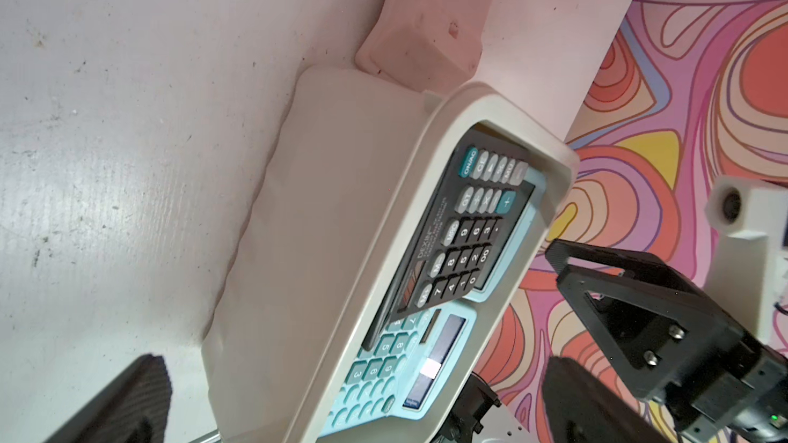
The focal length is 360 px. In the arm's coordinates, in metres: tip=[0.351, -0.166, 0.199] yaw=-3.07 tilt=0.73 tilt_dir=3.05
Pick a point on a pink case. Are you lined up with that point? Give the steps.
Pink case: pixel (421, 47)
Where the gripper would land if lowered straight down: (166, 130)
Offset right in the image ≈ 0.183 m
Offset up in the image ≈ 0.019 m
Image right, in the arm's axes = (cos(yaw), sin(yaw)) = (cos(-3.07), sin(-3.07)) = (-0.997, -0.072)
Image up, in the arm's axes = (-sin(yaw), cos(yaw)) = (0.072, -0.997)
Move = offset right × image right + offset up × image up = 0.183 × (-0.997, -0.072) + 0.019 × (0.072, -0.997) = (-0.181, -0.032) m
Target = tip + move = (0.351, -0.166) + (-0.181, -0.032) = (0.170, -0.198) m
Distance to move = √((-0.181)² + (-0.032)²) = 0.184 m
Lined up (within 0.02 m)? 0.184 ≥ 0.02, so no
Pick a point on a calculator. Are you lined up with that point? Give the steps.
Calculator: pixel (475, 223)
Where the gripper would land if lowered straight down: (166, 130)
Offset right in the image ≈ 0.139 m
Offset up in the image ≈ -0.064 m
Image right, in the arm's axes = (cos(yaw), sin(yaw)) = (cos(-3.07), sin(-3.07)) = (-0.997, -0.072)
Image up, in the arm's axes = (-sin(yaw), cos(yaw)) = (0.072, -0.997)
Move = offset right × image right + offset up × image up = 0.139 × (-0.997, -0.072) + (-0.064) × (0.072, -0.997) = (-0.143, 0.054) m
Target = tip + move = (0.351, -0.166) + (-0.143, 0.054) = (0.208, -0.112) m
Distance to move = √((-0.143)² + 0.054²) = 0.153 m
Lined up (within 0.02 m)? 0.153 ≥ 0.02, so no
